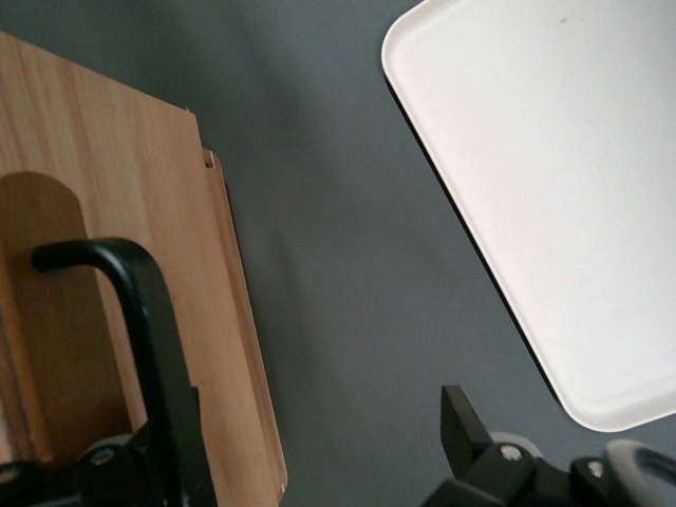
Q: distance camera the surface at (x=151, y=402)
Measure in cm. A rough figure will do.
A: ~11 cm.
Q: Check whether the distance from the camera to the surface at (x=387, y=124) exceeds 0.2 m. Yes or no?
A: Yes.
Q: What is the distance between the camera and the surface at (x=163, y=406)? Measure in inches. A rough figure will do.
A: ~4 in.
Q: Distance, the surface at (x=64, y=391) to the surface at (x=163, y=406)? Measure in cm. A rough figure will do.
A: ~4 cm.
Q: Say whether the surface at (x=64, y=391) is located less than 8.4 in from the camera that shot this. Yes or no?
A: Yes.
